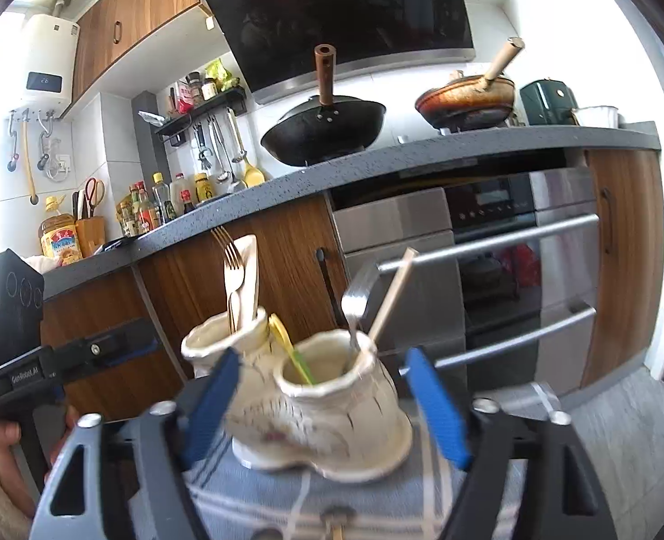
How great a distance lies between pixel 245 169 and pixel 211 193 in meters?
0.17

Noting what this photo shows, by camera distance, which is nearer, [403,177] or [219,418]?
[219,418]

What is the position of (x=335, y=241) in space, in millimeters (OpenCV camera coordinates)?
(7, -49, 486)

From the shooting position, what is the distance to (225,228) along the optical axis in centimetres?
49.5

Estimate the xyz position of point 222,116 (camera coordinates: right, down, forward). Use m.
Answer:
(-0.429, -0.617, 0.927)

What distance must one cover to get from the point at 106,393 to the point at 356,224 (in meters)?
0.59

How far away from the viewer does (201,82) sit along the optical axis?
0.83 m

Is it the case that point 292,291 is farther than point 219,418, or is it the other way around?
point 292,291

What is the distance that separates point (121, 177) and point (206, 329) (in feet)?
3.36

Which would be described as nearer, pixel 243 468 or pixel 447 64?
pixel 243 468

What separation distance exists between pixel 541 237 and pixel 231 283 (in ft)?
1.64

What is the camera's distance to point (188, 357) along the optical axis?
0.19 meters

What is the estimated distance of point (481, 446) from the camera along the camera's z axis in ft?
0.18

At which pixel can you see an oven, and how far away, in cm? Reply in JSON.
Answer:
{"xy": [506, 274], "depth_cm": 46.5}

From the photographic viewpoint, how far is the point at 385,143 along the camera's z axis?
3.120 feet

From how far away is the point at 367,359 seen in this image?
0.606 ft

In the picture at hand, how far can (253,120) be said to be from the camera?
96.0 cm

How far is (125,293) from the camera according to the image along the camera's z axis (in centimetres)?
50.0

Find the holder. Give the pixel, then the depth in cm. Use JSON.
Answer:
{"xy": [325, 419], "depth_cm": 16.8}
